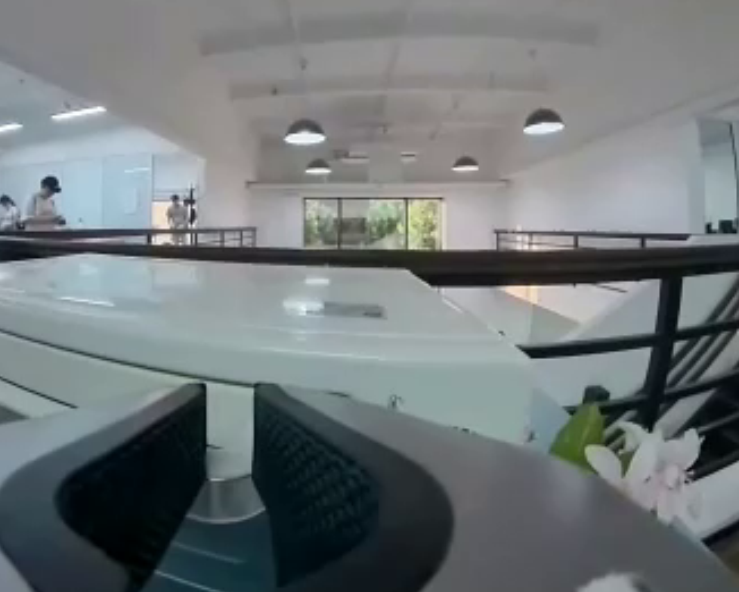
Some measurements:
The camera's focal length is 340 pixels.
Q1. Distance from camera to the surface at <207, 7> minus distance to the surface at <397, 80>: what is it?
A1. -201 cm.

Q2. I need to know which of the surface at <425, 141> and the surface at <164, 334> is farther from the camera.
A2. The surface at <425, 141>.

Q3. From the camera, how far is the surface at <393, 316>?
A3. 19 cm.

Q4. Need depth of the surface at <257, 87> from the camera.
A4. 418 cm.

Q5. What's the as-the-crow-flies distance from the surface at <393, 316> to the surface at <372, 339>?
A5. 4 cm.

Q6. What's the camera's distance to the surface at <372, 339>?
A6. 15 cm.

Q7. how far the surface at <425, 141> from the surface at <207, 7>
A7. 414 cm.

